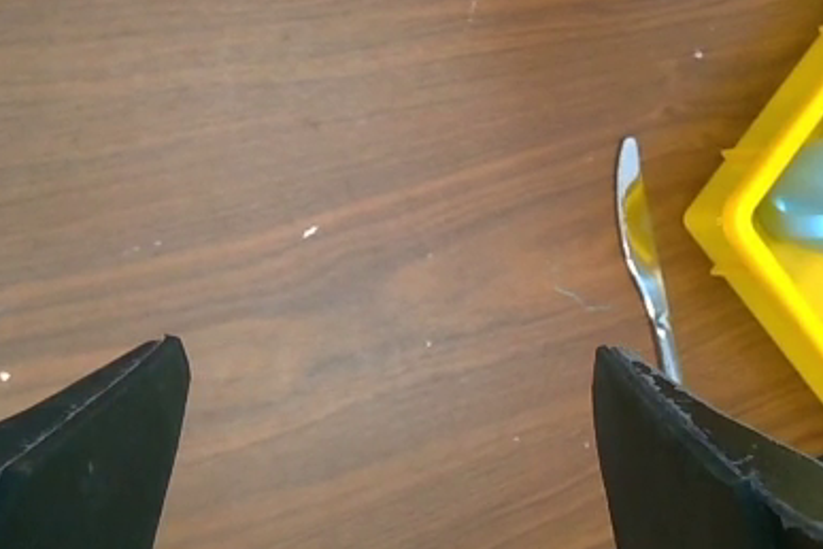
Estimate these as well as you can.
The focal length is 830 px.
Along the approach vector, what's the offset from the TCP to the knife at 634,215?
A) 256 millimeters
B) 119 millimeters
A

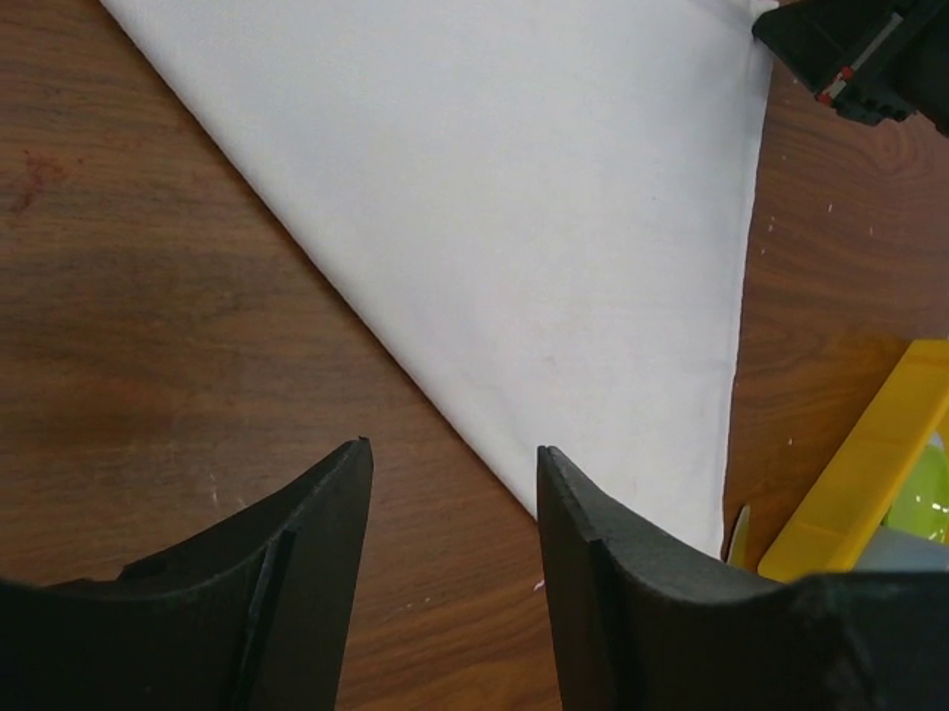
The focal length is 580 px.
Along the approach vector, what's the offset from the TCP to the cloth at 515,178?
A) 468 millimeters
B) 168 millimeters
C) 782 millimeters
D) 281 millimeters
B

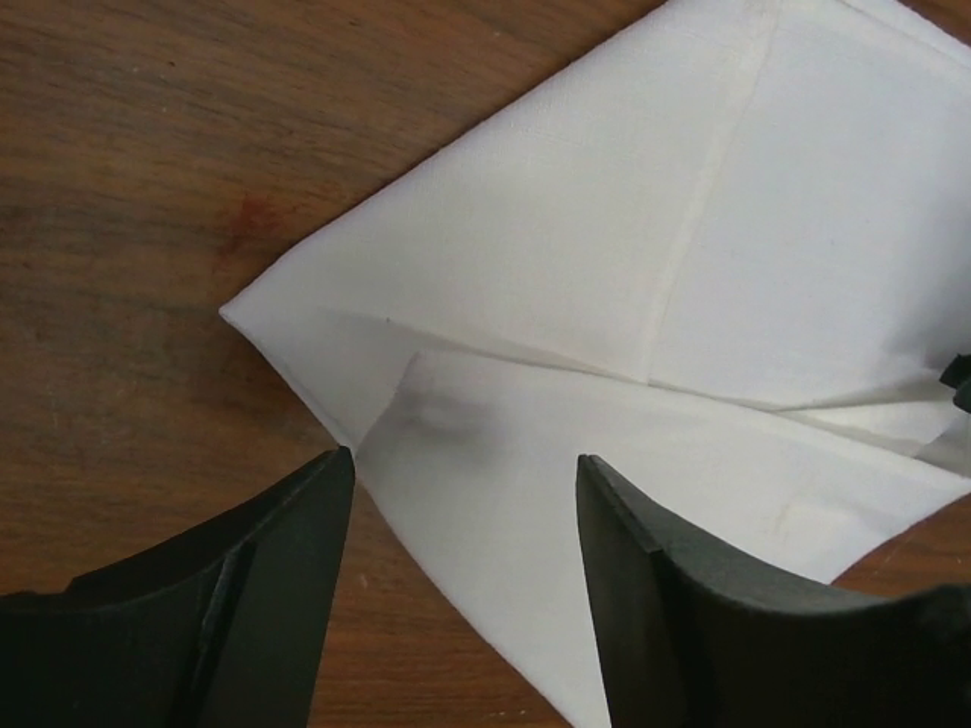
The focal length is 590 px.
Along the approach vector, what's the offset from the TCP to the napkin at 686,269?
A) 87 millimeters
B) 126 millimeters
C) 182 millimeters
A

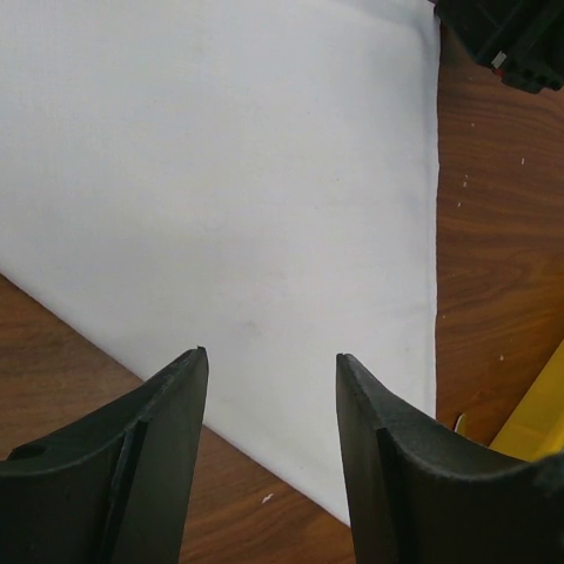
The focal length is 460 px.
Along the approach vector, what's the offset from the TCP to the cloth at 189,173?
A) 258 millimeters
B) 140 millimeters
B

